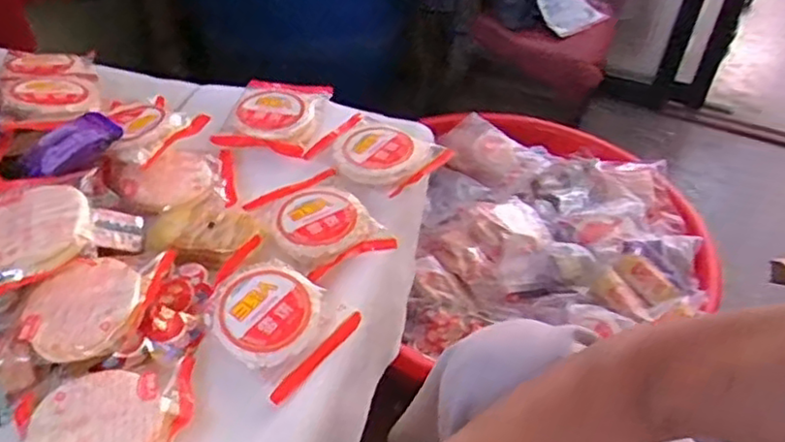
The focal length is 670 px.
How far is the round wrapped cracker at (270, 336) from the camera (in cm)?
48.4
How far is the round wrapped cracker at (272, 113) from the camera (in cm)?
65.9
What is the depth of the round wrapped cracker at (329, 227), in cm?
55.9
